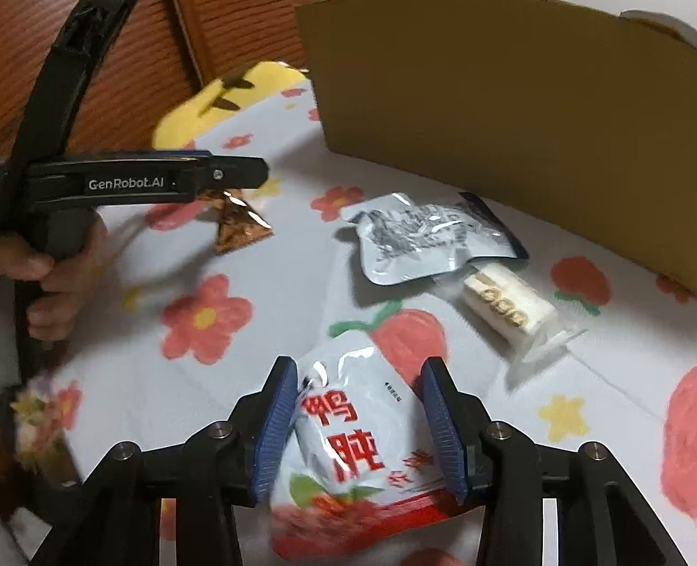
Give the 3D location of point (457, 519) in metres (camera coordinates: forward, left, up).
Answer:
(0.088, -0.036, -0.080)

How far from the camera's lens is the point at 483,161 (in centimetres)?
17.1

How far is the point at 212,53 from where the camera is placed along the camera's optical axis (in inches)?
24.64

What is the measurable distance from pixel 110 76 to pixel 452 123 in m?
0.756

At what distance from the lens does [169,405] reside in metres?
0.133

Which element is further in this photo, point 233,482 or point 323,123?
point 323,123

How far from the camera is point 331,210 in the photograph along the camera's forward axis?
8.01 inches

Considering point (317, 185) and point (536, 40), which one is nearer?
point (536, 40)

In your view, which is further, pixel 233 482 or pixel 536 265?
pixel 536 265

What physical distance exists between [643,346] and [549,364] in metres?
0.055

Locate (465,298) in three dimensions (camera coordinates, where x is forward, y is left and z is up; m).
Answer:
(0.139, -0.050, -0.007)

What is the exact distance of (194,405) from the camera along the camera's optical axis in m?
0.132

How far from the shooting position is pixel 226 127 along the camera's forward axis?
346 millimetres

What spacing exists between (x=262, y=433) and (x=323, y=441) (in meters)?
0.025

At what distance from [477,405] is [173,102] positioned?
0.867m

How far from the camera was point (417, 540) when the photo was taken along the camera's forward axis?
0.086 m

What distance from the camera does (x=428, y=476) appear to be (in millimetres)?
86

